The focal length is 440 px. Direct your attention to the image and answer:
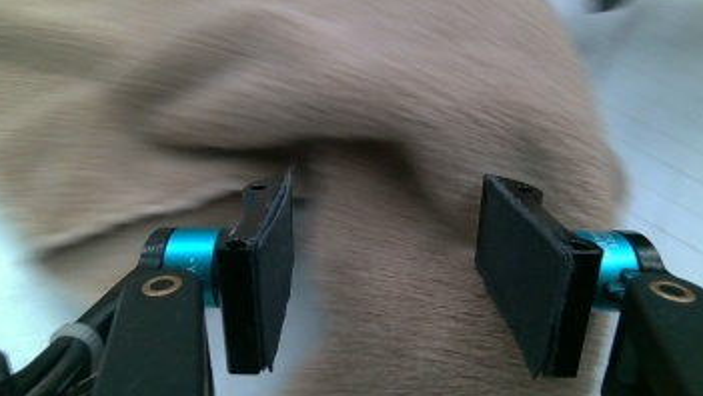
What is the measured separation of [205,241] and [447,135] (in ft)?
0.231

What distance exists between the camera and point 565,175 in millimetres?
113

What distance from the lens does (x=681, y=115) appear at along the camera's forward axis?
0.781 ft

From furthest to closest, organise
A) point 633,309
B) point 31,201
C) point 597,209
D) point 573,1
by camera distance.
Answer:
point 573,1
point 31,201
point 597,209
point 633,309

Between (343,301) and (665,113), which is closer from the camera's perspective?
(343,301)

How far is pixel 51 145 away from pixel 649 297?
212mm

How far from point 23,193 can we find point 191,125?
7.6 cm

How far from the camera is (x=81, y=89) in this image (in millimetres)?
201

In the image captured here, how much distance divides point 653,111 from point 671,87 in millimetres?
28

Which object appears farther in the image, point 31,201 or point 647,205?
point 647,205

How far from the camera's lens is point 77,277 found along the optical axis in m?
0.161

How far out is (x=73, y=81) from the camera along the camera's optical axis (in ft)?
0.682

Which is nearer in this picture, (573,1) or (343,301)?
(343,301)

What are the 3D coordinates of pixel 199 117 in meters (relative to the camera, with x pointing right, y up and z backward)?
(-0.058, 0.031, -0.163)

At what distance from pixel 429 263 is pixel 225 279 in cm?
8.1

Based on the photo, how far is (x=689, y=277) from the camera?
0.614 ft

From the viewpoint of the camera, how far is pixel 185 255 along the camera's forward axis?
0.263 feet

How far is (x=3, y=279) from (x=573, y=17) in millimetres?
332

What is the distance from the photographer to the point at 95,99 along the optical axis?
19.3 cm

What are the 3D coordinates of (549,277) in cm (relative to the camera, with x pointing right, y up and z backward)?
(3.4, -1.4, -7.6)

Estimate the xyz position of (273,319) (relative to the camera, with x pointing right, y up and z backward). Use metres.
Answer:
(-0.015, -0.024, -0.085)

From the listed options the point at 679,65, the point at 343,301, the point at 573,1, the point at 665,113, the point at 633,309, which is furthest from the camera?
the point at 573,1

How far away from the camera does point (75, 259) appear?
0.164 meters
